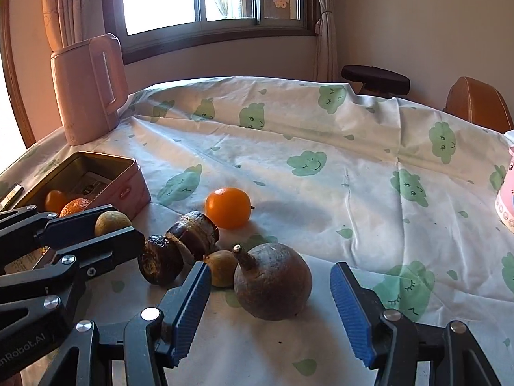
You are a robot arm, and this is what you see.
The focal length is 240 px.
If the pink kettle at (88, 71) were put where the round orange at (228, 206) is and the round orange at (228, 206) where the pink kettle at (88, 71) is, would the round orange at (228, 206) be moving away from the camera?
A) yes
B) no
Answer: A)
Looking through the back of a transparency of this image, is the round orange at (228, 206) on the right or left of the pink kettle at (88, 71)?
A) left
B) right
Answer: A)
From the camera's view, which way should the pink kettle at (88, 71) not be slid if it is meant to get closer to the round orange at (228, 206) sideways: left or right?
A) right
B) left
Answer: B)
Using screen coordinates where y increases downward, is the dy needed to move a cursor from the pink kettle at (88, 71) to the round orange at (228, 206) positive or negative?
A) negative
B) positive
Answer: B)
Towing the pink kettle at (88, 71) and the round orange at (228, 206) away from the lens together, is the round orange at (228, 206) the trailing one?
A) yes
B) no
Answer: A)
